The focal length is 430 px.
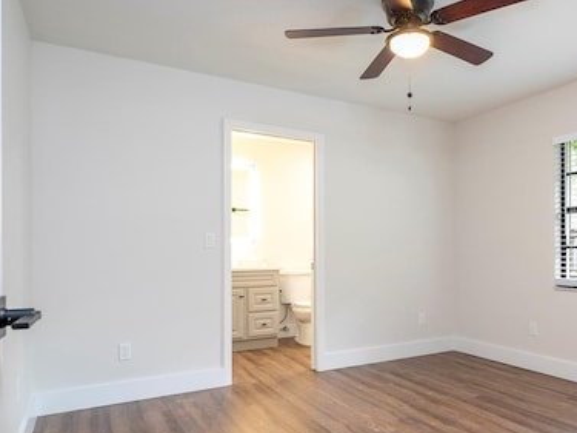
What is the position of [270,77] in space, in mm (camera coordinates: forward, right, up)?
(3706, -119, 1113)

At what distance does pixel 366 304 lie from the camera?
4.15 meters

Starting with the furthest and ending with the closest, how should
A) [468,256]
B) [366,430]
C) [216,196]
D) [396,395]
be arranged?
[468,256] > [216,196] > [396,395] > [366,430]

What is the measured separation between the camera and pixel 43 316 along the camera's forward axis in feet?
10.4

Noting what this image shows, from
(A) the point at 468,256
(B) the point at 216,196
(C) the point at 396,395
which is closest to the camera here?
(C) the point at 396,395

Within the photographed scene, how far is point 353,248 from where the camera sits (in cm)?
415

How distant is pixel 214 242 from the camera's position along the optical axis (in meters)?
3.63

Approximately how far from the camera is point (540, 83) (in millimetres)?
3473

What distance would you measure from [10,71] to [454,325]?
4.24 meters

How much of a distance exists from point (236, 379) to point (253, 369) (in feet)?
1.22

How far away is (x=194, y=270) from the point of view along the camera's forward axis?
11.7 feet

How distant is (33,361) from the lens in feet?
10.2

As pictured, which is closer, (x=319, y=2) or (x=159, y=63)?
(x=319, y=2)

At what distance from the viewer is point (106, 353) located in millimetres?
3277

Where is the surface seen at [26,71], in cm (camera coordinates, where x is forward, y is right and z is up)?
(311, -160, 89)

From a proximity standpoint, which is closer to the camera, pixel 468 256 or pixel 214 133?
pixel 214 133

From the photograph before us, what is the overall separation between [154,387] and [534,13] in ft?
11.8

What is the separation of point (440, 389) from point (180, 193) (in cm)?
256

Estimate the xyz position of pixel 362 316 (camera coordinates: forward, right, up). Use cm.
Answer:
(412, 73, -98)

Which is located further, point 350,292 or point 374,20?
point 350,292

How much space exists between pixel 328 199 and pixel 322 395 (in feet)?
5.75

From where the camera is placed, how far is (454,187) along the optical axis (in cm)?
465

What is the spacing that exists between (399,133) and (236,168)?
2.22m
